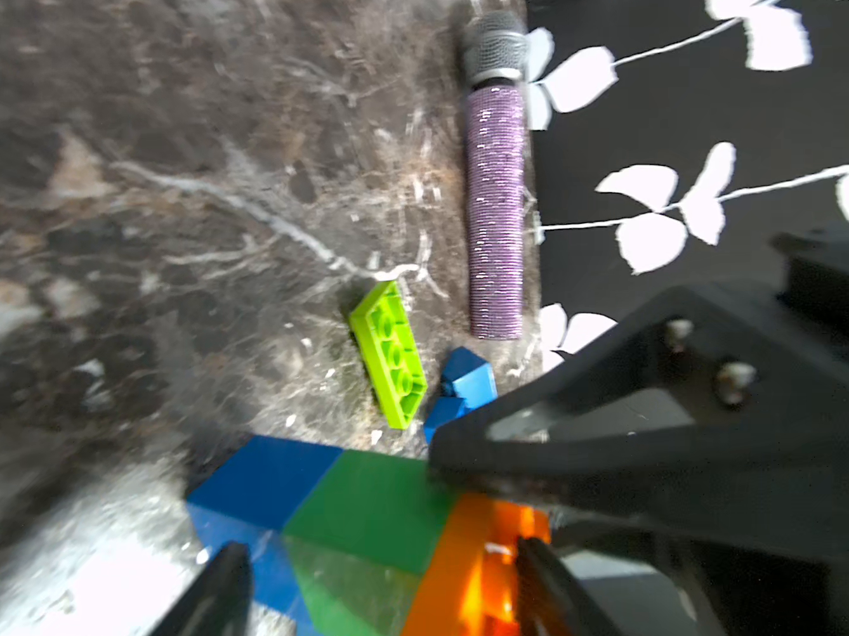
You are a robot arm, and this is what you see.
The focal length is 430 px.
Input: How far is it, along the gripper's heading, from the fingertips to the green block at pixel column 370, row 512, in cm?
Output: 0.9 centimeters along the approach axis.
